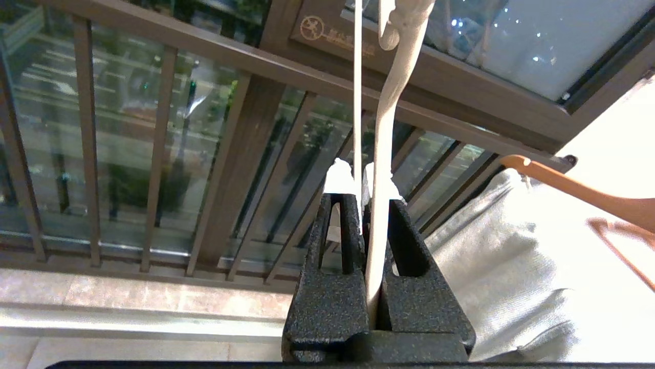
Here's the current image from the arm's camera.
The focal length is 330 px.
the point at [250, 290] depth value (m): 1.139
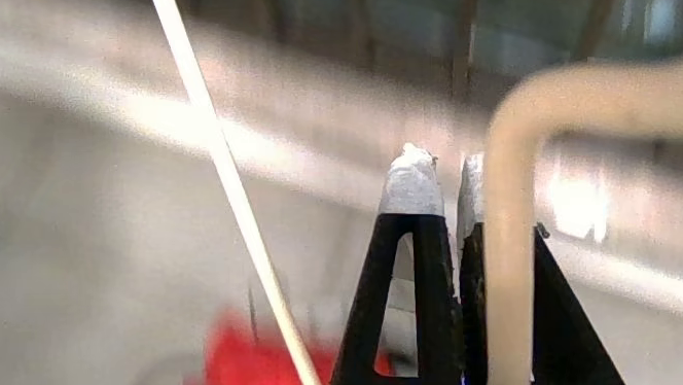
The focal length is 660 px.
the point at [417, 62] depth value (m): 0.864
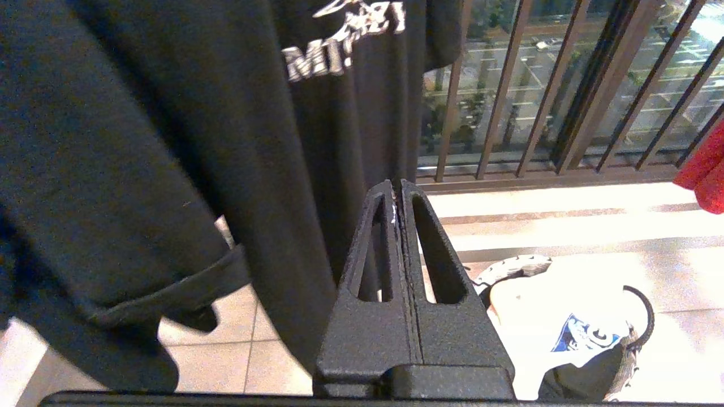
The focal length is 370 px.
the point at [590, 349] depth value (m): 0.770
